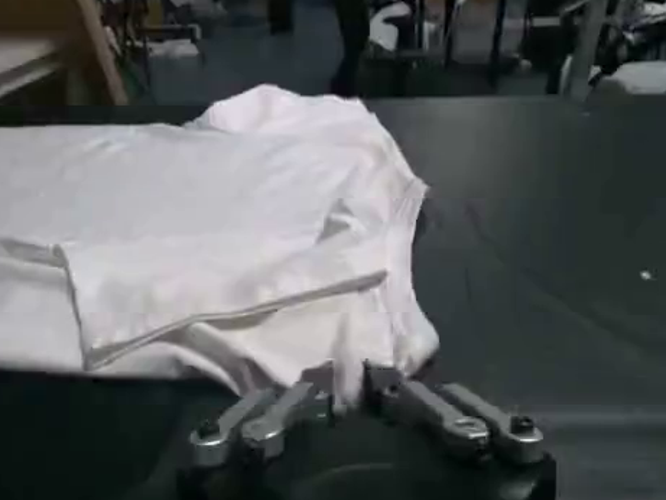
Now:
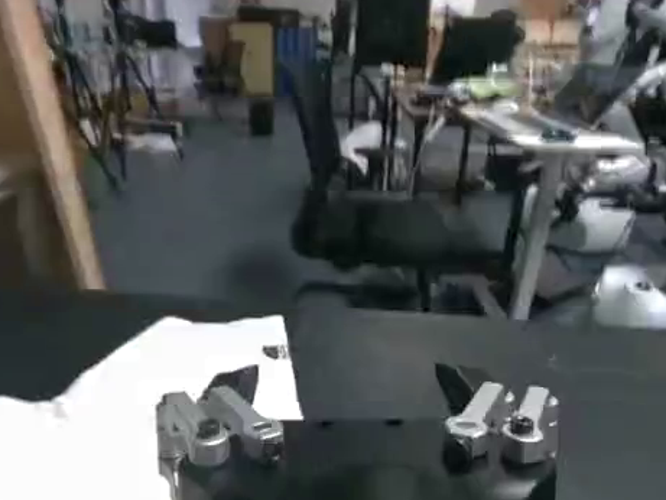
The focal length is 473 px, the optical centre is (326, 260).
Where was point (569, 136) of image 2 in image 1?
out of view
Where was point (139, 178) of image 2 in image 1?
[165, 81]
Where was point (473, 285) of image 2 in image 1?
hidden
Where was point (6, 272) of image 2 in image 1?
hidden
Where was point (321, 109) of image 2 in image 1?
out of view
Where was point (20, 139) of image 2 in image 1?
[57, 22]
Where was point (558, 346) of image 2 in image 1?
[591, 109]
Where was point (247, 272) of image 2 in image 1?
hidden
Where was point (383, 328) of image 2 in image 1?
[429, 108]
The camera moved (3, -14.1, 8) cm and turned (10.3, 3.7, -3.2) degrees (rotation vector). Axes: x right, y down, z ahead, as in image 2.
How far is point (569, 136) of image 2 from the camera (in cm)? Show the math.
Same point in image 1: out of view, so can't triangulate
Depth: about 141.3 cm
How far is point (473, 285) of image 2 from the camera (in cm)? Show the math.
Same point in image 1: hidden, so can't triangulate
Depth: about 231.9 cm
